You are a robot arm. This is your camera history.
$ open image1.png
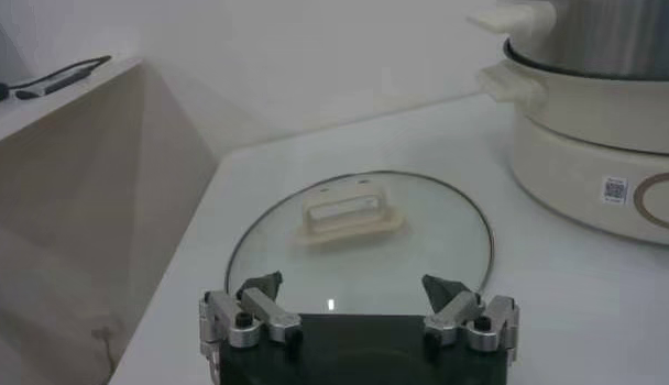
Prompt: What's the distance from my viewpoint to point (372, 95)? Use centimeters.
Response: 64.3 cm

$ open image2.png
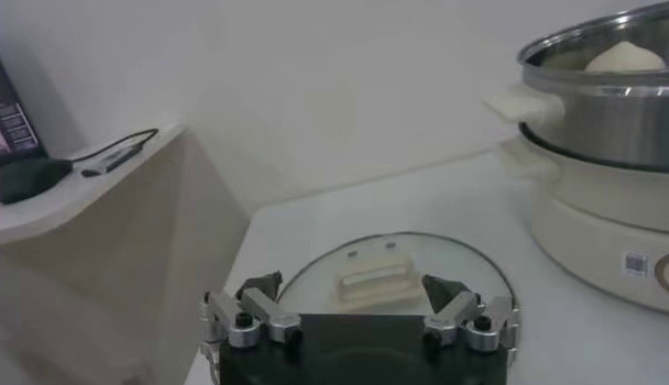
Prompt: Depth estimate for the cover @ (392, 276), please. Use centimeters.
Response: 39.6 cm

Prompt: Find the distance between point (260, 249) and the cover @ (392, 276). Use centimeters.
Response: 27.0 cm

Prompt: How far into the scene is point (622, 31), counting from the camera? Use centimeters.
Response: 40.6 cm

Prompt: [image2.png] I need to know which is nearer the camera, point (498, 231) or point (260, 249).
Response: point (498, 231)

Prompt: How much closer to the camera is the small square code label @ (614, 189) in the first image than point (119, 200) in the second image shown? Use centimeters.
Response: 44.2 cm

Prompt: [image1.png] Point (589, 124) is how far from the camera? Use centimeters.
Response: 28.3 cm

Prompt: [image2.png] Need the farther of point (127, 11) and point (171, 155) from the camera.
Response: point (171, 155)

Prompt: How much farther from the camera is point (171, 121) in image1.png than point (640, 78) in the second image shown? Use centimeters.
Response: 42.1 cm

